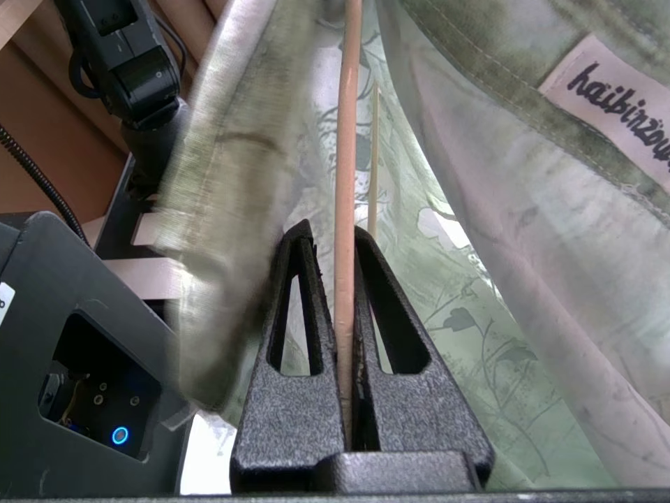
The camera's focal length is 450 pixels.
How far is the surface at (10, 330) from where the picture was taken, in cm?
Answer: It's 20.9 cm away.
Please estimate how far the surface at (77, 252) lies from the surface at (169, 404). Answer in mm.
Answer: Straight line: 171 mm.
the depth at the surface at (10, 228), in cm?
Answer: Roughly 21.6 cm.
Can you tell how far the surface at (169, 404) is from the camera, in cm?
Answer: Depth: 37.1 cm.
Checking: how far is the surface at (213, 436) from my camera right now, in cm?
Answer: 38.1 cm from the camera.
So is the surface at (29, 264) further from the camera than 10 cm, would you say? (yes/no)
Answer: Yes
